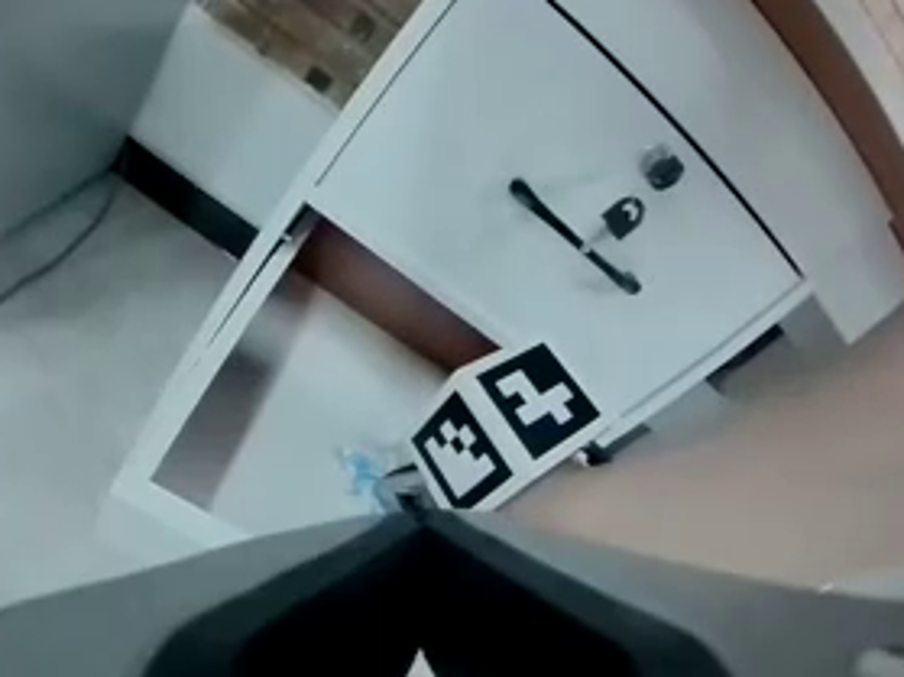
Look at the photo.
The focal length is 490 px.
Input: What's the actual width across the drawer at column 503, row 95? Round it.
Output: roughly 19cm
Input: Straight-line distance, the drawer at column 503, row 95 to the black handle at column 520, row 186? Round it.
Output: It's about 5cm.
